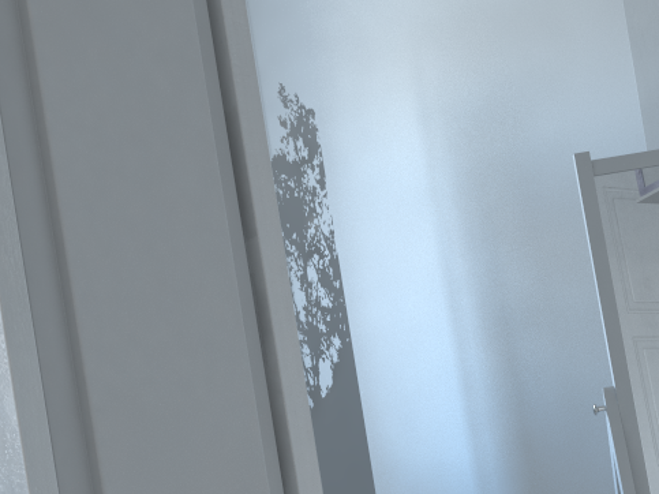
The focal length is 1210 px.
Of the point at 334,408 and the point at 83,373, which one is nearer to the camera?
the point at 83,373

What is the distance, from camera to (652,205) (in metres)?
3.05

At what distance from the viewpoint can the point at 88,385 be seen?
1.07 m

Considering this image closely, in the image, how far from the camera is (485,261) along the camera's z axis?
4327 millimetres

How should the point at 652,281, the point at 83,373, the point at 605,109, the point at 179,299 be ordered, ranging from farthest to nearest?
the point at 605,109 → the point at 652,281 → the point at 179,299 → the point at 83,373

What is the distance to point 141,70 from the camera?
119 centimetres

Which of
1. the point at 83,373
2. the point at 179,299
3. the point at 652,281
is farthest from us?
the point at 652,281

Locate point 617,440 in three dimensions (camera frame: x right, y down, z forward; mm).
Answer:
(707, 473, 2922)

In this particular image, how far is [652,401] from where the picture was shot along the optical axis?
116 inches

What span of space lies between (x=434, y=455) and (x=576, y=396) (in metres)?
0.64

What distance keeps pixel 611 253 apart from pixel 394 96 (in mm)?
1702

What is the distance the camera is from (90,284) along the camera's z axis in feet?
3.58

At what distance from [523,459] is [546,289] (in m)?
0.61

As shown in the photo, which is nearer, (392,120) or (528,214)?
(528,214)

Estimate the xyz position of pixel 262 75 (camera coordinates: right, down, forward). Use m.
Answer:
(-0.27, -0.69, 4.97)

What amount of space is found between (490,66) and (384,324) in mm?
1038

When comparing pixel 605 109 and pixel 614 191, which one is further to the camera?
pixel 605 109

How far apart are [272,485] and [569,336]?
3.01 metres

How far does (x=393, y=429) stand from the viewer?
4.59m

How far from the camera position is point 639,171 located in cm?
306

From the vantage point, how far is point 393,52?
4.56m

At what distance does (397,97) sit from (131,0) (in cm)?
340

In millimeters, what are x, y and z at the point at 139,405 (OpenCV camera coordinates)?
(-174, 146, 1107)
